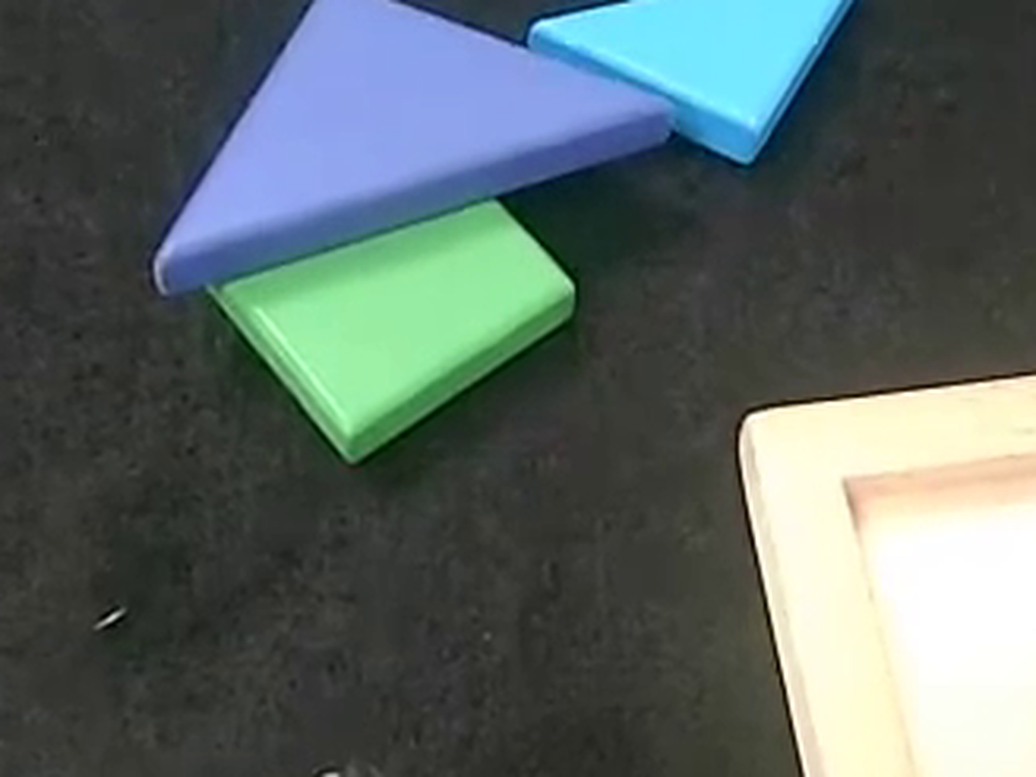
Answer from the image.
Is the square wooden tray at (829, 664) to the right of the purple triangle at (386, 127) or to the left of it, in the image?
A. right
B. left
A
I'm curious, is the green square at (396, 317) narrower than 4cm?
A. Yes
B. No
A
Left or right: which way does the green square at (396, 317) travel to reach the blue triangle at (718, 48) in this shot?
A. left
B. right
B
The square wooden tray at (829, 664) won't move. To reach it, does the purple triangle at (386, 127) go up or down in the image?
A. down
B. up
A
